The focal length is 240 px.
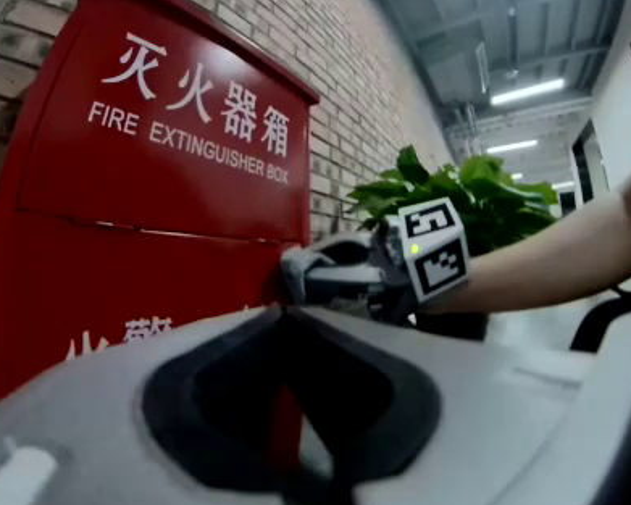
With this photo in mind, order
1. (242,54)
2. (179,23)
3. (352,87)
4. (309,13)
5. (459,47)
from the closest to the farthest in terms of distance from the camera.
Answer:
(179,23)
(242,54)
(309,13)
(352,87)
(459,47)

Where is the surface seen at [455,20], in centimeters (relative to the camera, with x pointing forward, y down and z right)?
(173.3, -230.0, 166.5)

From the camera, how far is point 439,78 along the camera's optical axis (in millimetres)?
2544

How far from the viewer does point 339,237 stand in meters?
0.328

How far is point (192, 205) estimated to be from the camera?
20.1 centimetres

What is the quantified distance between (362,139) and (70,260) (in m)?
1.040

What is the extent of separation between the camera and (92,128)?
0.389 ft

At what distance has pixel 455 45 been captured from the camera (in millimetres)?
2036

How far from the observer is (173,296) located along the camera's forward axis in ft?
0.636

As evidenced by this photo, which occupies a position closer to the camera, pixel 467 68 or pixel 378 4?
pixel 378 4

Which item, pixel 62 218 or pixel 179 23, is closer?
pixel 62 218

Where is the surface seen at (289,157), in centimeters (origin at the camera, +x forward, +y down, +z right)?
(30.6, -12.6, -3.2)

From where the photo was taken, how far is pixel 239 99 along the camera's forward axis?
0.749 ft

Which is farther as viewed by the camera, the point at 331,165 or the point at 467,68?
the point at 467,68

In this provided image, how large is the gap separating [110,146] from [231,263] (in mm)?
159

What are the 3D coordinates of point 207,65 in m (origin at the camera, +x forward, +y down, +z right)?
(0.188, -0.194, -0.109)

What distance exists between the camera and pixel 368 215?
1.002 m

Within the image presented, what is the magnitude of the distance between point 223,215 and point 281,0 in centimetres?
83.8

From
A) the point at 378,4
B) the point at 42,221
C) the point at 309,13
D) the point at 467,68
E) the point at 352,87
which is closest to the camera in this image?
the point at 42,221

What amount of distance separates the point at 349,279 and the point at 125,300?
0.214 m

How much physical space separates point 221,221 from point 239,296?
82mm

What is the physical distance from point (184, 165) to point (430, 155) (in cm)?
266.0

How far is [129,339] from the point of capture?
0.165 meters
